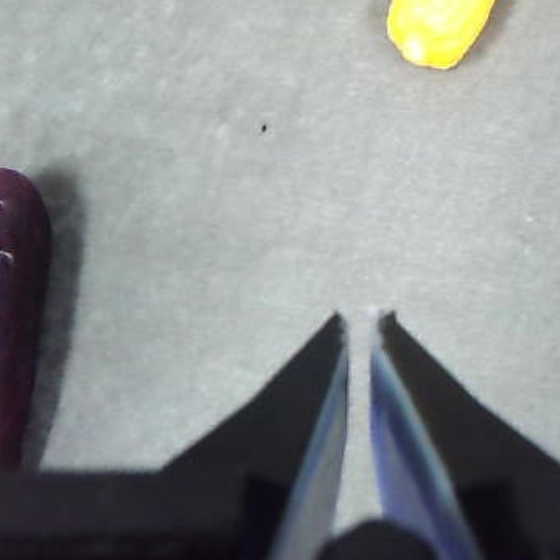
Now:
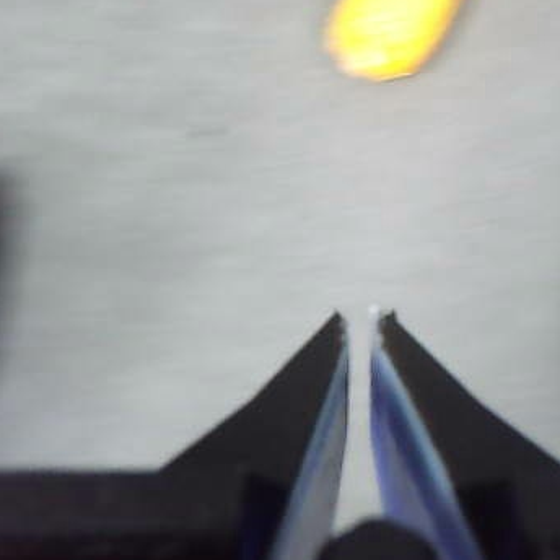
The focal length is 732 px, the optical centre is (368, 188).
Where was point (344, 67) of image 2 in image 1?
[393, 59]
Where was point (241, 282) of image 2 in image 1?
[302, 272]
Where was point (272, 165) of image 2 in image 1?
[327, 157]
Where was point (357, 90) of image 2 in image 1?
[407, 81]
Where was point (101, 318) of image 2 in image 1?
[169, 310]
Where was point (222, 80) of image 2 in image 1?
[274, 75]
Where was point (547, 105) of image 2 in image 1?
out of view
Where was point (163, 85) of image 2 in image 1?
[217, 82]
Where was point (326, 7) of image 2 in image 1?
out of view
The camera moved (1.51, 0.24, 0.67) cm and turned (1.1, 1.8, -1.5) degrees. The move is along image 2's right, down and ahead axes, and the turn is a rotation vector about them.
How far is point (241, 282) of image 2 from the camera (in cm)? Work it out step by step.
Same point in image 1: (302, 272)
Lens distortion: small
Corrected for the turn = (302, 272) rotated by (-1.1, -1.8, 1.5) degrees = (276, 285)
Parallax in x = 276 − 241 = 35 px
Pixels from centre = 276 − 368 = -92 px
Depth = (focal length × move right − pixels from centre × move ahead) / parallax = (732 × 1.51 − (-92) × 0.67) / 35 = (1105.32 − (-61.64)) / 35 = 1166.96 / 35 = 33.3 cm
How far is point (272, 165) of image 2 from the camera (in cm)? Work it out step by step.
Same point in image 1: (327, 157)
Lens distortion: small
Corrected for the turn = (327, 157) rotated by (-1.1, -1.8, 1.5) degrees = (305, 170)
Parallax in x = 305 − 272 = 33 px
Pixels from centre = 305 − 368 = -63 px
Depth = (focal length × move right − pixels from centre × move ahead) / parallax = (732 × 1.51 − (-63) × 0.67) / 33 = (1105.32 − (-42.21)) / 33 = 1147.53 / 33 = 34.8 cm
